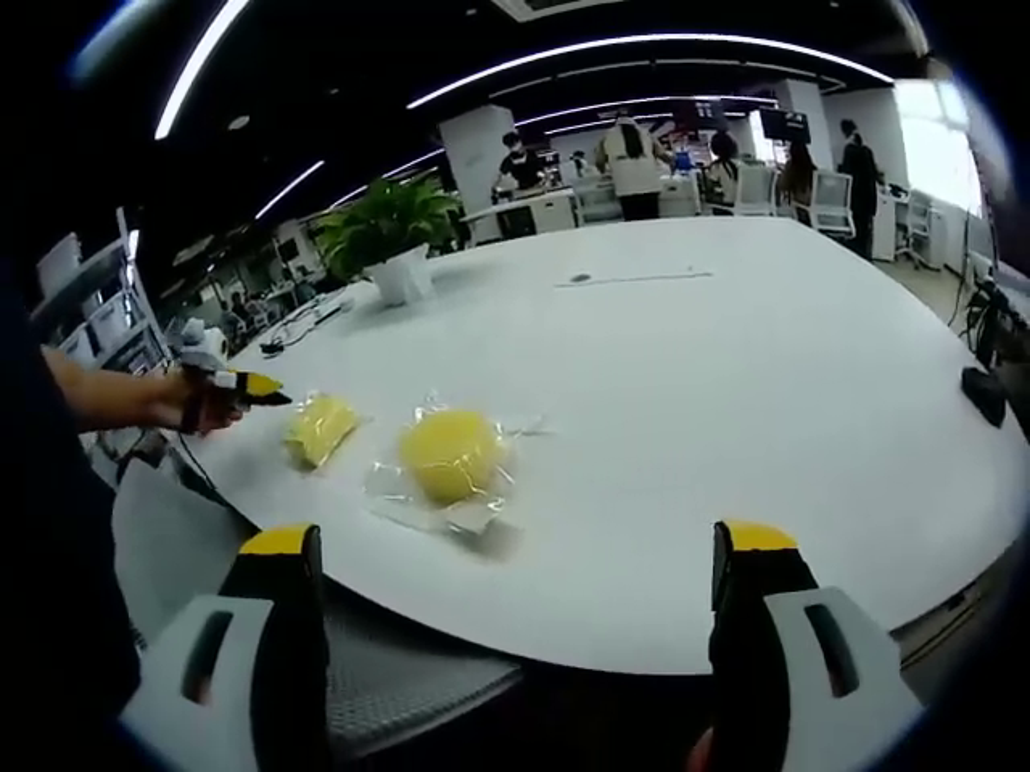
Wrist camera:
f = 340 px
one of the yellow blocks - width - 7.7 cm
